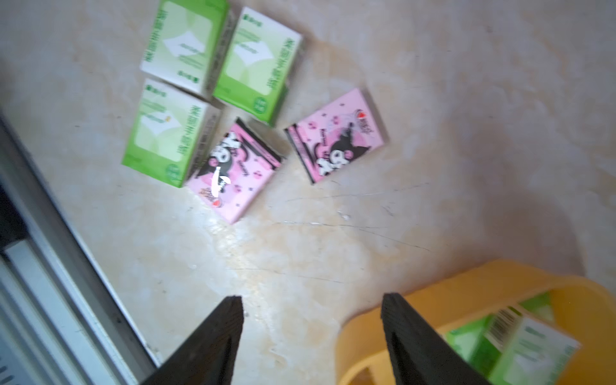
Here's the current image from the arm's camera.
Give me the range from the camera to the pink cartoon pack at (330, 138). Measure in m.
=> 0.192 metres
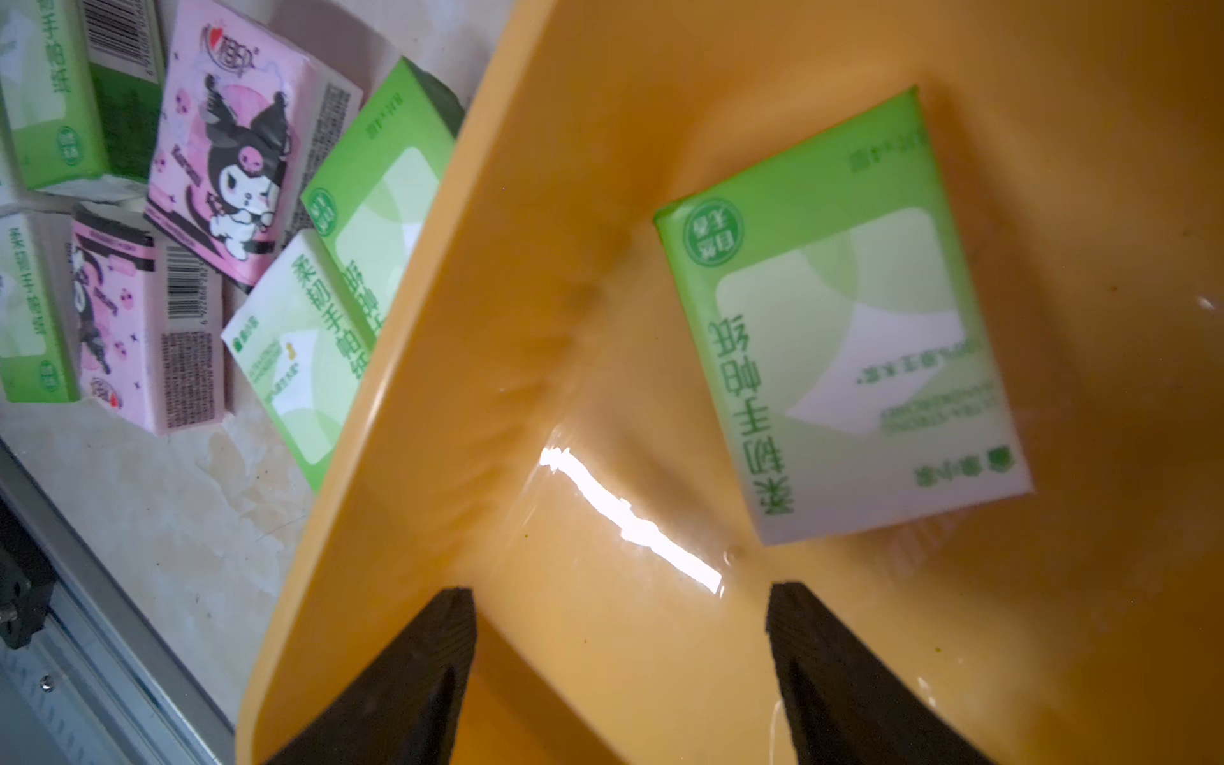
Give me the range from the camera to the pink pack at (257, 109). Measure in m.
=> 0.132 metres
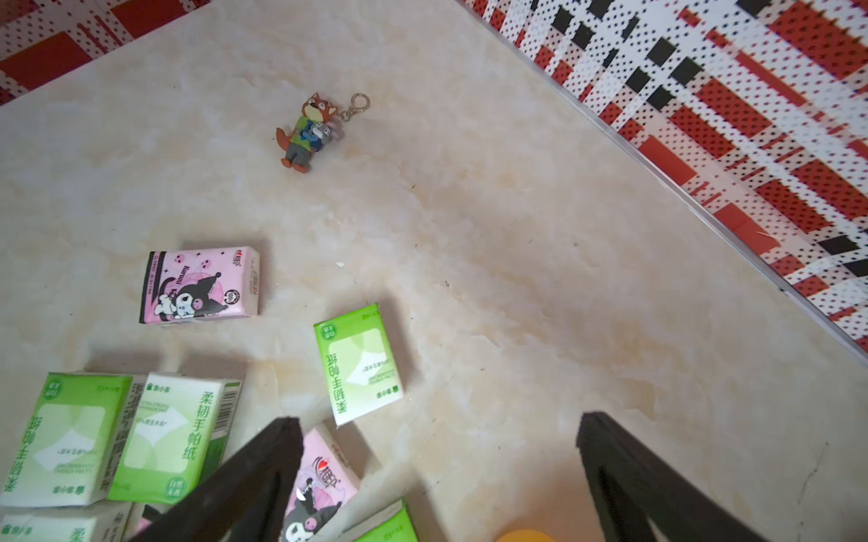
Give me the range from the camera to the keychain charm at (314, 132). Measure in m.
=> 0.295 metres
